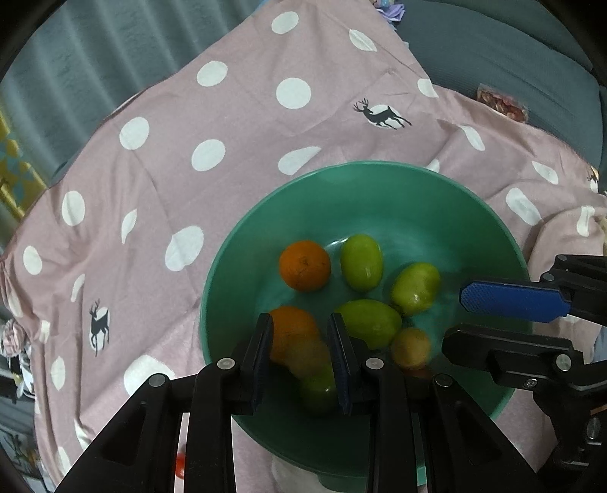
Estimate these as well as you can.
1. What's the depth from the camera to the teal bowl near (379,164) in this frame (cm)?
16.5 cm.
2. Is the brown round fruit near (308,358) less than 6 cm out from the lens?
No.
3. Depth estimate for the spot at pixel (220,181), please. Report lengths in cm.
33.6 cm.
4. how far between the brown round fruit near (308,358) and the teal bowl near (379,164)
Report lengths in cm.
15.1 cm.
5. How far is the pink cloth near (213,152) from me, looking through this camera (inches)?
14.6 in.
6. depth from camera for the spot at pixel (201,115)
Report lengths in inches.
14.2 in.
